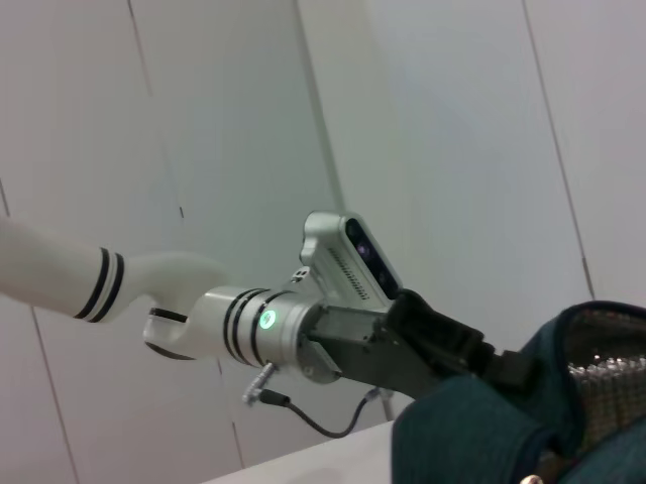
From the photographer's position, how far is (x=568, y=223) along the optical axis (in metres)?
0.680

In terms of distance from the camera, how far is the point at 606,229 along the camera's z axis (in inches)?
24.63

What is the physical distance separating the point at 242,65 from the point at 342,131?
306mm

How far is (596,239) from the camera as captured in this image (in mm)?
643

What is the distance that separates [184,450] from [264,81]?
0.899 metres

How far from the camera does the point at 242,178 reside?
1.428 metres

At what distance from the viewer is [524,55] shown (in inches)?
26.98

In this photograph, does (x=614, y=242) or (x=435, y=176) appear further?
(x=435, y=176)

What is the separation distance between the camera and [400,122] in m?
1.031

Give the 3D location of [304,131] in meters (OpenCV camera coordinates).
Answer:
(-0.061, -0.266, 1.440)

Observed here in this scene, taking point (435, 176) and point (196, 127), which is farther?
point (196, 127)

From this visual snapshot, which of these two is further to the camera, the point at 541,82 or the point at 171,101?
the point at 171,101

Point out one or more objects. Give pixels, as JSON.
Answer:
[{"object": "teal cloth", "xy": [474, 429]}]

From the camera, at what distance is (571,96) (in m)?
0.627

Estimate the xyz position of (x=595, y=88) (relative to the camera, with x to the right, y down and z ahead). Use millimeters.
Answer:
(254, -150, 593)

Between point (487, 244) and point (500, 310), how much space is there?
0.094 meters

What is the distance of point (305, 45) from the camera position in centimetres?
142.9

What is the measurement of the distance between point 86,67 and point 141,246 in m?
0.420
